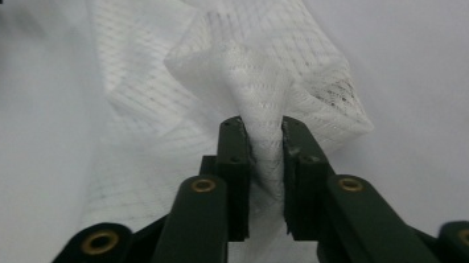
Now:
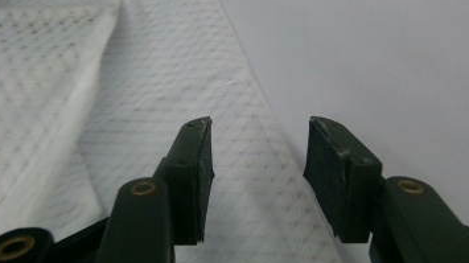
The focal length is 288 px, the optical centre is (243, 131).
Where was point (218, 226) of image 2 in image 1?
hidden
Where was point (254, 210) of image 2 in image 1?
hidden
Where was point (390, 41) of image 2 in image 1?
[338, 30]
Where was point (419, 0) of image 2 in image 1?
out of view
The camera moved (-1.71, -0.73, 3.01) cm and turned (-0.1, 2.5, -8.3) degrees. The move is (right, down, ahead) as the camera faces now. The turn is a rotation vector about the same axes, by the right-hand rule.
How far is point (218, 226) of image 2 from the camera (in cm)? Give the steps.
In image 1: hidden, so can't triangulate
Depth by eye ≈ 12.3 cm
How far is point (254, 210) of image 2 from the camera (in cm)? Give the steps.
In image 1: hidden, so can't triangulate
Depth by eye ≈ 12.3 cm
